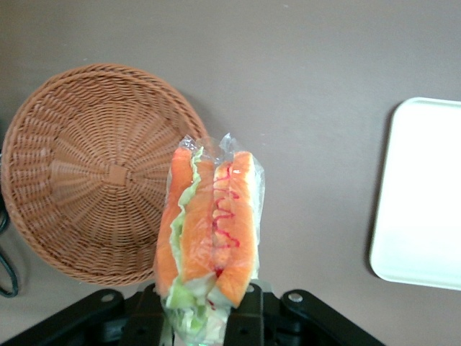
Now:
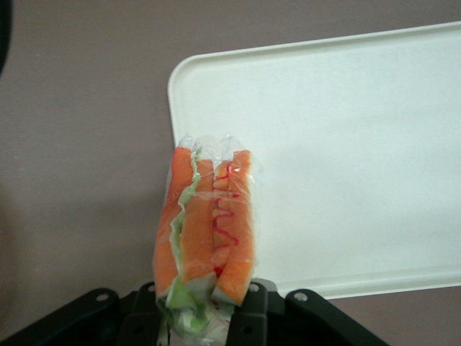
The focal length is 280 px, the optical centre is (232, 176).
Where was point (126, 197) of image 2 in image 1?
[334, 181]
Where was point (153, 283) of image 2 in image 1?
on the gripper
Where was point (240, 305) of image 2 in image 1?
on the gripper
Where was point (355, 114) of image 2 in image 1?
out of view
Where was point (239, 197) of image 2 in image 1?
moved
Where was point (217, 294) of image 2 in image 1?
moved
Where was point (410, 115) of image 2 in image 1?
out of view
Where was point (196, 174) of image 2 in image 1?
moved
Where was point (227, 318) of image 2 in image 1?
moved
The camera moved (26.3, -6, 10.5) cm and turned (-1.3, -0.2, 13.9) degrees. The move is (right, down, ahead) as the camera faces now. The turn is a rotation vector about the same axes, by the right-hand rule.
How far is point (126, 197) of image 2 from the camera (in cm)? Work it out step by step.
In image 1: (334, 181)
Lens distortion: small
Without the rotation = (334, 181) rotated by (1.3, 0.2, -13.9) degrees = (333, 150)
Parallax in x = 333 - 126 = 207 px
Pixels from centre = 333 - 232 = 101 px
Depth = (focal length * move right - pixels from centre * move ahead) / parallax = (280 * 26.3 - 101 * 10.5) / 207 = (7364 - 1060.5) / 207 = 6303.5 / 207 = 30.5 cm
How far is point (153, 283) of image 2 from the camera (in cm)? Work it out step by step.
In image 1: it moves with the camera, so can't triangulate
Estimated depth ≈ 11.9 cm
